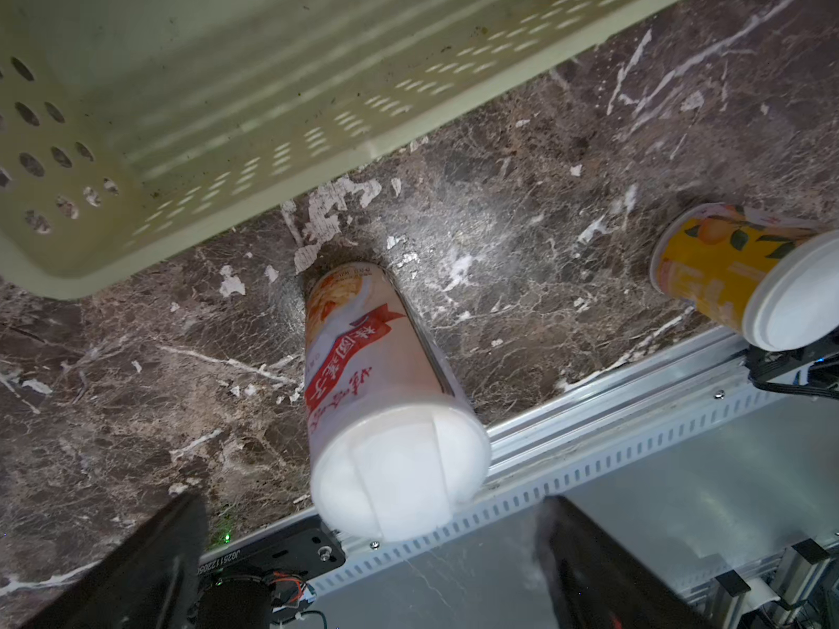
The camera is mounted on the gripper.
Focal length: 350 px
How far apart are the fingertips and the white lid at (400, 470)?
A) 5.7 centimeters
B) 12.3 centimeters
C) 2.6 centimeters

C

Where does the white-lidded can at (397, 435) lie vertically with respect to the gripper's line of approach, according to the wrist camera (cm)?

up by 0.4 centimeters

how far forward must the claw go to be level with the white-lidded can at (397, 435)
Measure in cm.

2.3 centimeters

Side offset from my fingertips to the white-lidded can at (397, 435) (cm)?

right by 0.9 centimeters

